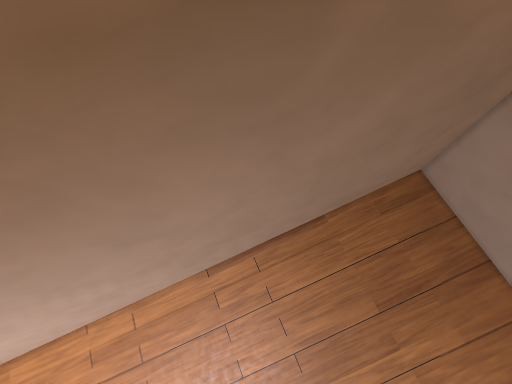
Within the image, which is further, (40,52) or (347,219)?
(347,219)

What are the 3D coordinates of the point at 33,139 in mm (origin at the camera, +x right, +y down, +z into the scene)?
(-380, -90, 423)

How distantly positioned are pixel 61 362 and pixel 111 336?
463mm

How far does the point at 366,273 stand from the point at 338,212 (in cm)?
53.7

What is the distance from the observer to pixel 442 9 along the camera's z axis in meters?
0.55

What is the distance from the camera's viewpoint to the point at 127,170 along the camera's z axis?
1.946 feet

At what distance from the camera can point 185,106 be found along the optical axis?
1.625 feet

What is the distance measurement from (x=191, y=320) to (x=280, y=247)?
954 mm

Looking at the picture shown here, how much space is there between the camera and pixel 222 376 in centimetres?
189.0

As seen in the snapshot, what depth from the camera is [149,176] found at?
2.133 ft

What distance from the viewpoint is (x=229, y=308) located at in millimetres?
2043

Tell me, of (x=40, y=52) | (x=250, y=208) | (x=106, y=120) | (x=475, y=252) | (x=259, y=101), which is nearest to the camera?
(x=40, y=52)

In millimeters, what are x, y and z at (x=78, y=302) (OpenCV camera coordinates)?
(-1028, 640, 1433)

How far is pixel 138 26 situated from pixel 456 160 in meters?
2.19

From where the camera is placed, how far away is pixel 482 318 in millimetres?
1790

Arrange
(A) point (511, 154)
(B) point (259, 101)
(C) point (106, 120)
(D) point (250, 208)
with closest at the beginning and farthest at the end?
(C) point (106, 120) → (B) point (259, 101) → (D) point (250, 208) → (A) point (511, 154)

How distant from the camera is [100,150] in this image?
0.51 meters

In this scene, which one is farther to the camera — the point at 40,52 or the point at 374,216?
the point at 374,216

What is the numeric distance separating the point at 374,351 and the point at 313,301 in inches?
20.84

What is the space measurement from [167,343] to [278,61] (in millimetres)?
2271

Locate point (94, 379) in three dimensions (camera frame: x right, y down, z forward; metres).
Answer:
(-1.308, 1.519, 2.004)

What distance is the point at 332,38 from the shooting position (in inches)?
19.57
